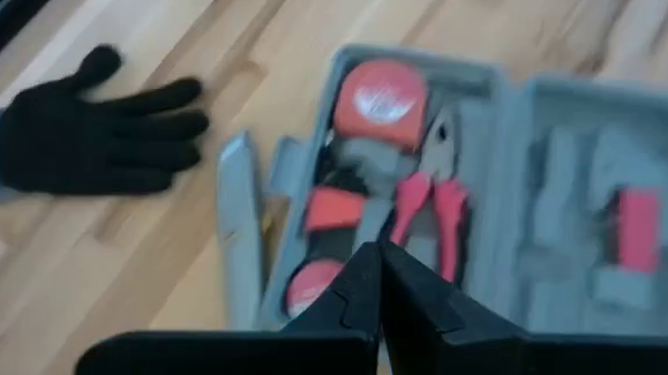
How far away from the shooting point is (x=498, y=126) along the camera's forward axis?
0.242 meters

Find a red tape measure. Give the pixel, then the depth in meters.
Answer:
(375, 100), 0.255 meters

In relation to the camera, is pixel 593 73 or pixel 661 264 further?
pixel 593 73

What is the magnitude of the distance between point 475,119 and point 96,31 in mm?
331

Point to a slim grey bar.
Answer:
(235, 237)

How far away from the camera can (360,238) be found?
0.233 m

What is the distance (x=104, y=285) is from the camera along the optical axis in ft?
0.866

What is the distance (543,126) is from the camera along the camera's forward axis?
0.258 meters

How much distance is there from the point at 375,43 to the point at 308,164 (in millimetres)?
123

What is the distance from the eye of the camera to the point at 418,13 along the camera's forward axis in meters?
0.306

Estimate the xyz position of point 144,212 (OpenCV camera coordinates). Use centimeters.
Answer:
(-14.1, 1.9, 27.8)

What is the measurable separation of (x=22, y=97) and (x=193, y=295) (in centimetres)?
21.4

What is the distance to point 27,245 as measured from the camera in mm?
280

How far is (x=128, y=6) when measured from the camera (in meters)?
0.339

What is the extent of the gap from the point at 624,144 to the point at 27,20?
0.497m

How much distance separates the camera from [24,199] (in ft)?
0.957

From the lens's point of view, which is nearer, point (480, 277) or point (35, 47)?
point (480, 277)

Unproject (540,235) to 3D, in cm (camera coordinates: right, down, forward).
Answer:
(12.7, 3.0, 22.6)

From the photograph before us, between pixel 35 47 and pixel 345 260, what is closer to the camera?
pixel 345 260
